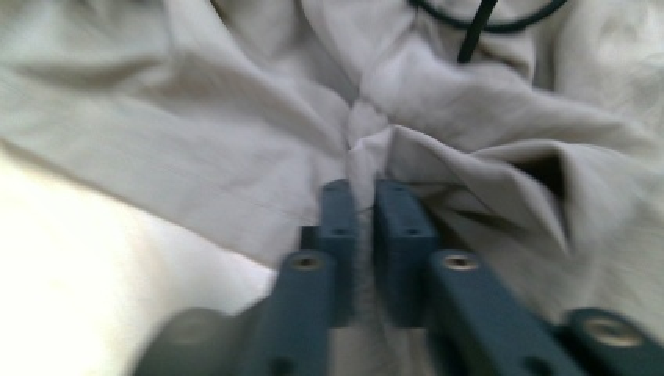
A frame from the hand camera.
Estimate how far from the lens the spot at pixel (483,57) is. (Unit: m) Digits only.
0.160
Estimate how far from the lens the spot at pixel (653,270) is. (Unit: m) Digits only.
0.110
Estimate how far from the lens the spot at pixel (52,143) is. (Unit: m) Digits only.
0.143
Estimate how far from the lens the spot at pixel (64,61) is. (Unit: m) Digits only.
0.160
